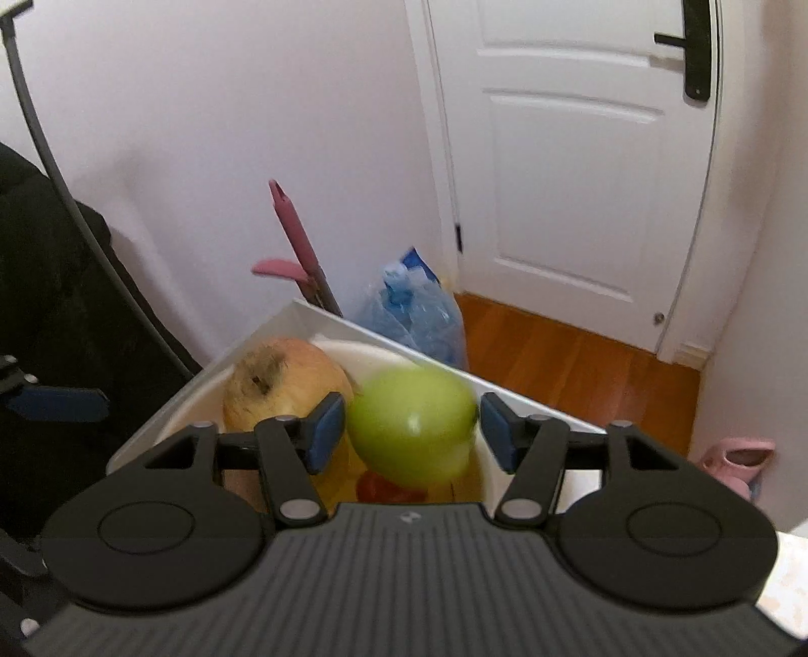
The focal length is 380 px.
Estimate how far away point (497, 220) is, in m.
1.158
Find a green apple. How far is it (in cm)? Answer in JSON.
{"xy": [410, 420], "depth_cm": 11.8}
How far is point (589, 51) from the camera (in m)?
0.659
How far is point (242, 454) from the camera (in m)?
0.086
